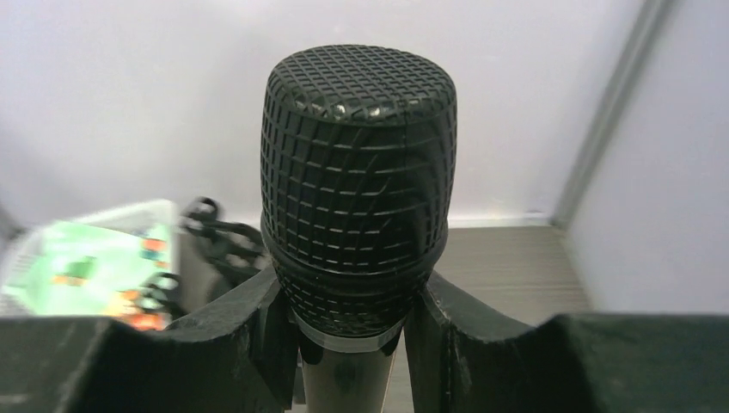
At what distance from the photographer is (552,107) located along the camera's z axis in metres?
0.607

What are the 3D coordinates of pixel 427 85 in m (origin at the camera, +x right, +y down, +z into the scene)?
(0.014, -0.026, 0.077)

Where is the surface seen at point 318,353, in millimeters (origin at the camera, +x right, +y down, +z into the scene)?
(-13, 44, 114)

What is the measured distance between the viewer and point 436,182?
80 millimetres

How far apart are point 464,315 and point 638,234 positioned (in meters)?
0.605

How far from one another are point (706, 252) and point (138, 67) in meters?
0.822

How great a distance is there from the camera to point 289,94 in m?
0.073

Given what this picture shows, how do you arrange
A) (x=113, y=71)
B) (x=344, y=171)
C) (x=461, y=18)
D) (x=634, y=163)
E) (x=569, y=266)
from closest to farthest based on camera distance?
(x=344, y=171), (x=461, y=18), (x=634, y=163), (x=113, y=71), (x=569, y=266)

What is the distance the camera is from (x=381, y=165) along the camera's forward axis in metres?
0.072

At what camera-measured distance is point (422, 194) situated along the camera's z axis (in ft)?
0.259

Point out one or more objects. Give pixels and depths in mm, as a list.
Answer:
- black microphone [357, 163]: 71 mm

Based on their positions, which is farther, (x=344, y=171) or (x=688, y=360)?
(x=344, y=171)

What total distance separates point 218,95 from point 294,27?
177 mm

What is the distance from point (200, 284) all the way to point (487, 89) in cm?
59.2

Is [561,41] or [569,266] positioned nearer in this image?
[561,41]

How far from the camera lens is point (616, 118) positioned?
0.587 m

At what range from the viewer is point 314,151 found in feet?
0.235

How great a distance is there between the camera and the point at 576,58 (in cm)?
55.0
